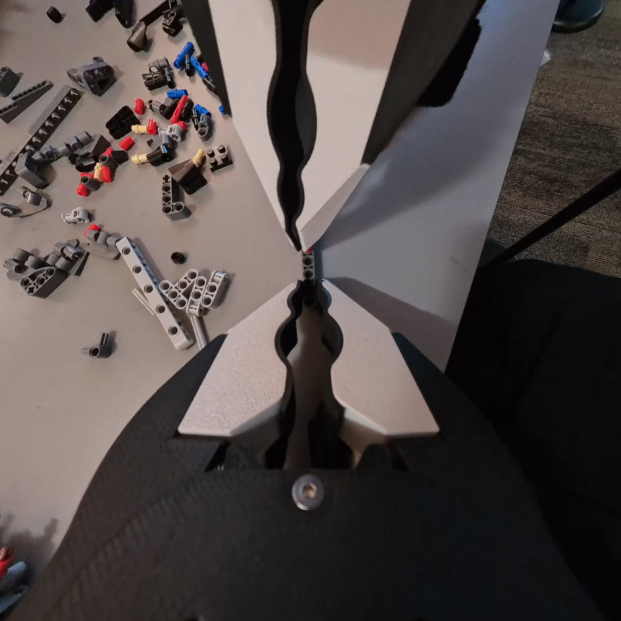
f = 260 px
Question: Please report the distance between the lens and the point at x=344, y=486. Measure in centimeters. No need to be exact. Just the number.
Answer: 5

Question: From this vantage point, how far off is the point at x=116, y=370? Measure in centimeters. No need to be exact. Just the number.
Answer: 16

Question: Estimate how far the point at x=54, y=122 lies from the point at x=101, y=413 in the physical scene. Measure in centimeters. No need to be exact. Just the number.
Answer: 23

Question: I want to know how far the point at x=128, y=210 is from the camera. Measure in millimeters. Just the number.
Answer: 182

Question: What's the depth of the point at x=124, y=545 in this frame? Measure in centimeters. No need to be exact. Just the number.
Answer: 4

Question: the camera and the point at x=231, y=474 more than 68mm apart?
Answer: No

